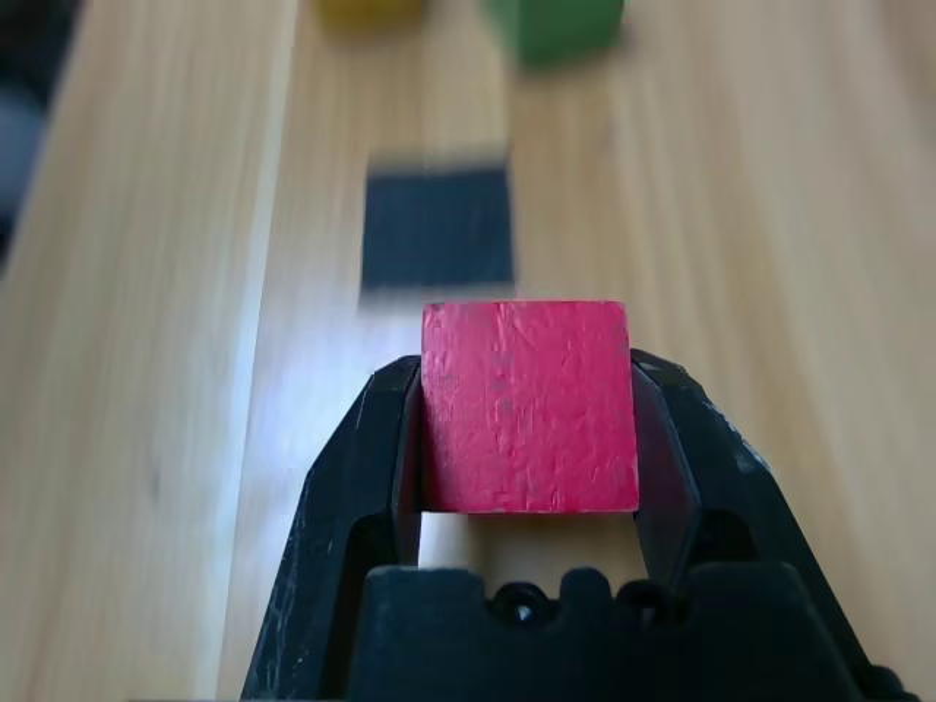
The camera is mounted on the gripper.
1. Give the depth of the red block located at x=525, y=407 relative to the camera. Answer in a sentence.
The red block located at x=525, y=407 is at a depth of 11.1 cm.
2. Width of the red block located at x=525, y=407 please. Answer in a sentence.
The true width of the red block located at x=525, y=407 is 4.0 cm.
